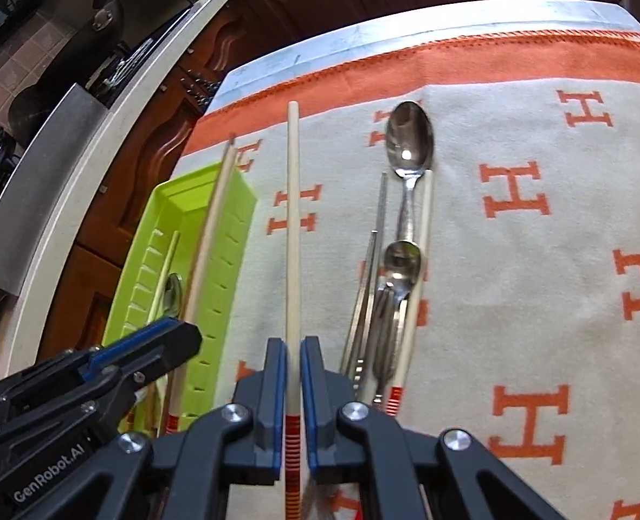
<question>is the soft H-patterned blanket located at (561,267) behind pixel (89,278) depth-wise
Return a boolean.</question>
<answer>False</answer>
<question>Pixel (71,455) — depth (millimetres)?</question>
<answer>67 millimetres</answer>
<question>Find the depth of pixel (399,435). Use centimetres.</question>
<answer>7.1 centimetres</answer>
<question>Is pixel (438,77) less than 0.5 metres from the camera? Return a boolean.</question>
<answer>True</answer>
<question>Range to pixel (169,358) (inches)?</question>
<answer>5.4 inches</answer>
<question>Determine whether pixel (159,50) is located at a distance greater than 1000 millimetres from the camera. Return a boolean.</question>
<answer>False</answer>
